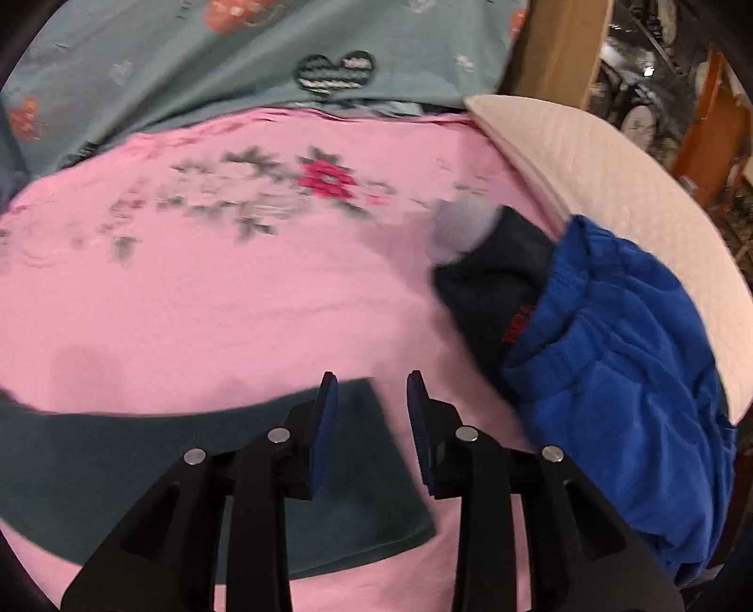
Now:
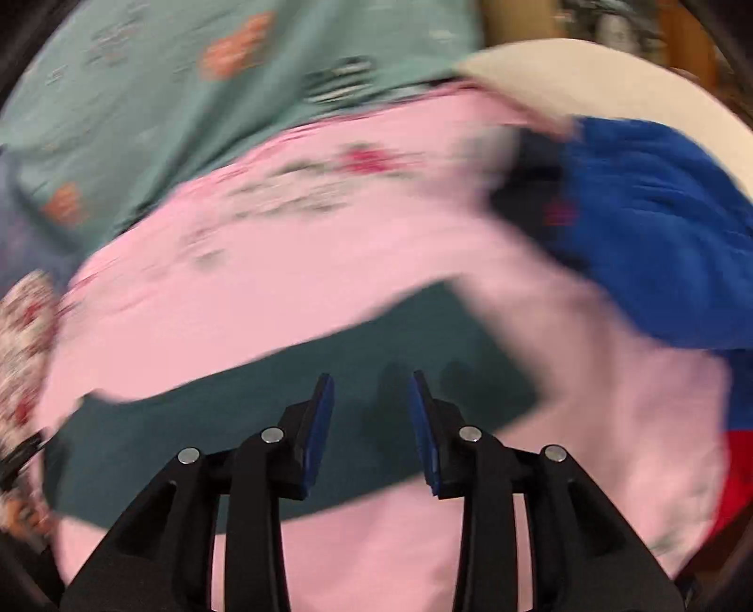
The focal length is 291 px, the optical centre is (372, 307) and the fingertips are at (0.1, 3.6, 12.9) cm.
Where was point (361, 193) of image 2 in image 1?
[303, 220]
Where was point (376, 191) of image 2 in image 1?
[320, 223]
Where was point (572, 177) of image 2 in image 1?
[544, 288]
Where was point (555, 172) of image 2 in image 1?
[525, 270]
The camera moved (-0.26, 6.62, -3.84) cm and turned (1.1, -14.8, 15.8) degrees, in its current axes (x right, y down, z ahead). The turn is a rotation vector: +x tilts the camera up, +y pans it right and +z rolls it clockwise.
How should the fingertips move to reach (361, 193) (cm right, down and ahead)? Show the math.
Same point in image 1: (303, 220)
Lens distortion: too large to triangulate
Depth by eye ≈ 32.4 cm
Right of the camera ≈ -1.3 cm
Down from the camera ≈ -13.4 cm
From the fingertips = (right, down, depth) - fingertips = (-1.3, -13.4, 32.4) - (0.1, 3.6, 12.9) = (-1.4, -17.0, 19.5) cm
Is that point where the fingertips would close? no
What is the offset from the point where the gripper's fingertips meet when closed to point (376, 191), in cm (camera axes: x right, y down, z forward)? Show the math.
Same point in image 1: (320, 223)
Lens distortion: too large to triangulate
Depth by eye ≈ 32.2 cm
Right of the camera ≈ 0.4 cm
Down from the camera ≈ -13.6 cm
From the fingertips = (right, down, depth) - fingertips = (0.4, -13.6, 32.2) - (0.1, 3.6, 12.9) = (0.3, -17.2, 19.3) cm
Is that point where the fingertips would close? no
